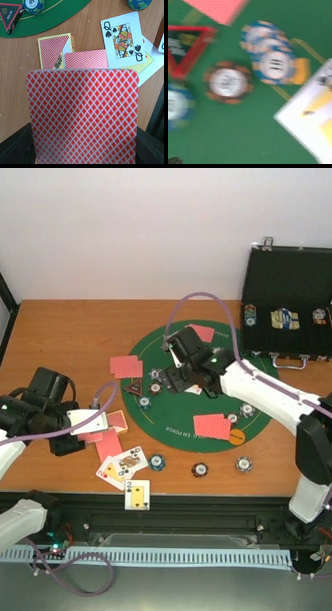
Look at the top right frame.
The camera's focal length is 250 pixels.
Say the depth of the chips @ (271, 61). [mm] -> 243
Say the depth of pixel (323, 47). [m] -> 0.253
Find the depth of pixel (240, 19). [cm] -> 26.3
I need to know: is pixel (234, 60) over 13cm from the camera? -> yep
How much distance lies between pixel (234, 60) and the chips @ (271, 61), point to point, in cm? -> 3.7
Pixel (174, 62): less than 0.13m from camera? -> nope
